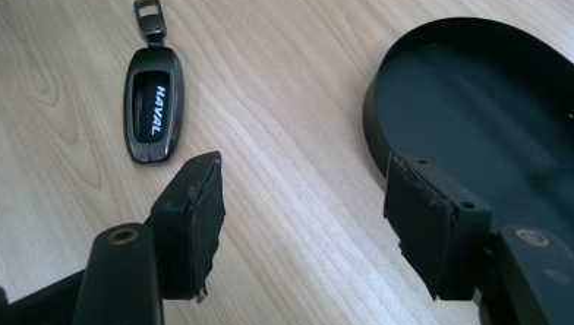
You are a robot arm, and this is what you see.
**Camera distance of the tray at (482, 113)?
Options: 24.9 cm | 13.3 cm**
24.9 cm

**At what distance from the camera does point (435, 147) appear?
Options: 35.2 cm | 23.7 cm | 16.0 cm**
23.7 cm

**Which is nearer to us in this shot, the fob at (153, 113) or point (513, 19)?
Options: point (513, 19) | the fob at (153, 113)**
the fob at (153, 113)

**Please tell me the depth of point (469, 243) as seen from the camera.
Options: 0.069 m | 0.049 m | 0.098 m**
0.069 m

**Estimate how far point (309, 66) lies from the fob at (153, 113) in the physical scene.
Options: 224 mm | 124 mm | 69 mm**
124 mm

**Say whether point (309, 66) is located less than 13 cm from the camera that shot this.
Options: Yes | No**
No

